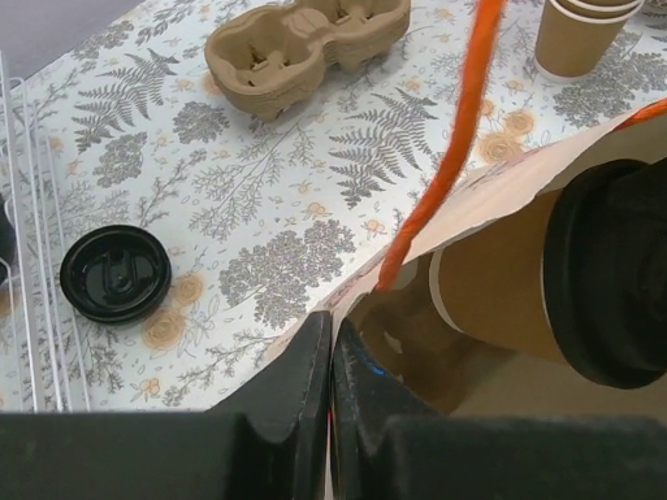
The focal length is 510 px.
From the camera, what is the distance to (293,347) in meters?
0.113

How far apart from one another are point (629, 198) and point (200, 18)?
590mm

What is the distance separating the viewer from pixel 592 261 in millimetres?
173

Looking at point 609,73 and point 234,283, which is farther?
point 609,73

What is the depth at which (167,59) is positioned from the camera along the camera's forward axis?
23.60 inches

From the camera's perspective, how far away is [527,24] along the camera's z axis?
58.6 cm

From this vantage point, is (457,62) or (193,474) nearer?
(193,474)

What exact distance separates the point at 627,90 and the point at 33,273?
2.061 feet

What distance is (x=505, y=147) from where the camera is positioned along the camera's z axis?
1.686 feet

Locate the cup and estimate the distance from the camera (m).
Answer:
(502, 294), 0.215 m

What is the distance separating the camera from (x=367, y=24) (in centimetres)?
51.0

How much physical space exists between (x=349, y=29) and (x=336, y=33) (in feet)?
0.208

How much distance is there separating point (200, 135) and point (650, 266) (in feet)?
1.524

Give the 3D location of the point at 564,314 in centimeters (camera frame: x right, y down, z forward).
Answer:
(8.1, 2.3, 17.6)

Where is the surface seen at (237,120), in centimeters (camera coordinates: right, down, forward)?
(-10.3, -13.9, 55.1)

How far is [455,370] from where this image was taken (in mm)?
359

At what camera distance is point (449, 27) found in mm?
591

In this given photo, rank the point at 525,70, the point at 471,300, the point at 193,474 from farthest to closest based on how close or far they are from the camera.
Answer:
1. the point at 525,70
2. the point at 471,300
3. the point at 193,474
